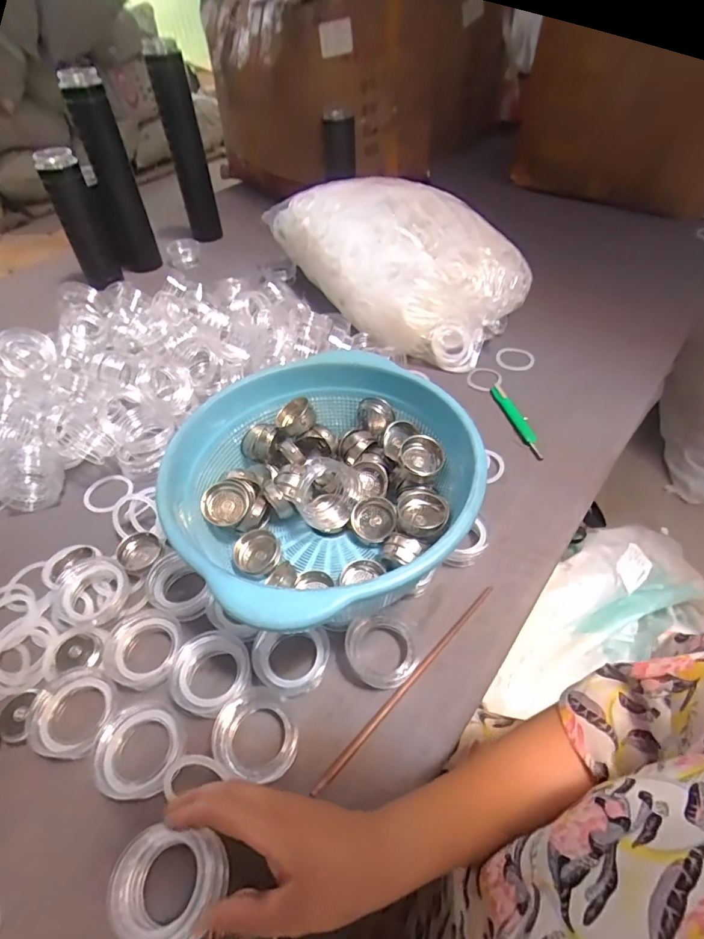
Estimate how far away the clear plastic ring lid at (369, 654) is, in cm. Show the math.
Endpoints: (381, 614), (381, 690)
Real size ≈ 7.0 cm
Size in pixels = 690 - 614 = 76 px
Focal length ≈ 470 px
Depth = focal length * real size / size in pixels = 470 * 7.0 / 76 = 43.3 cm
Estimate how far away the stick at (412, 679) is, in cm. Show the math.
Endpoints: (488, 587), (313, 796)
Real size ≈ 24.9 cm
Size in pixels = sqrt((488 - 313)^2 + (796 - 587)^2) = 273 px
Depth = focal length * real size / size in pixels = 470 * 24.9 / 273 = 42.9 cm
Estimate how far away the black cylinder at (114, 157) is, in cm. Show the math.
Endpoints: (75, 66), (146, 273)
Real size ≈ 41.5 cm
Size in pixels = sqrt((146 - 75)^2 + (273 - 66)^2) = 219 px
Depth = focal length * real size / size in pixels = 470 * 41.5 / 219 = 89.1 cm
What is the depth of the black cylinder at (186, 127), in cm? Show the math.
Endpoints: (158, 37), (213, 242)
Real size ≈ 44.0 cm
Size in pixels = sqrt((213 - 158)^2 + (242 - 37)^2) = 212 px
Depth = focal length * real size / size in pixels = 470 * 44.0 / 212 = 97.5 cm
